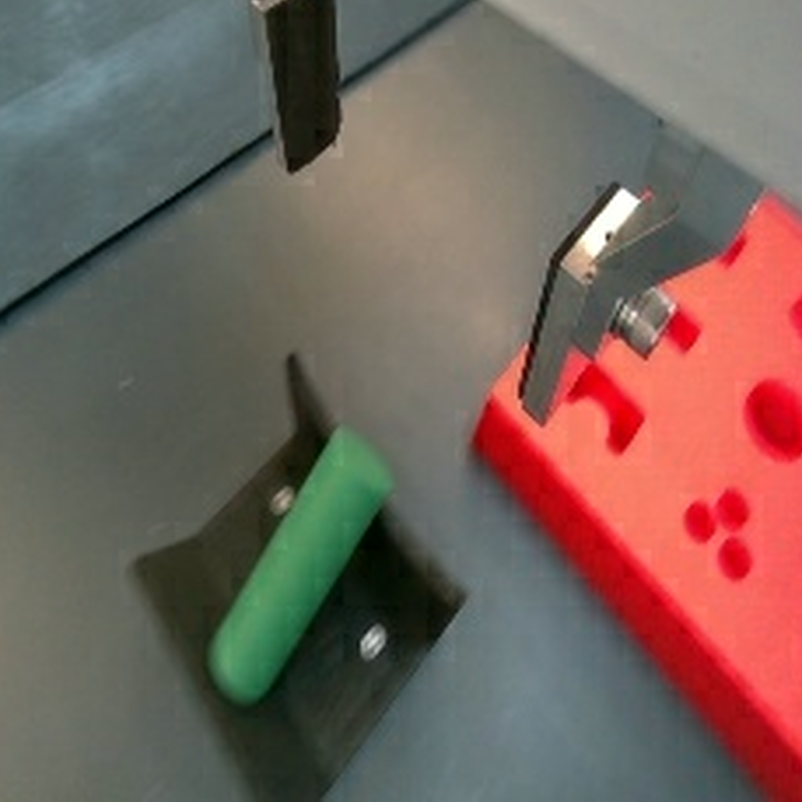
- Quick check: width of the green cylinder located at 348,485? (in metres)
- 0.030 m
- how far away is the green cylinder located at 348,485 from the camera in this shot
(in metres)
- 0.234 m
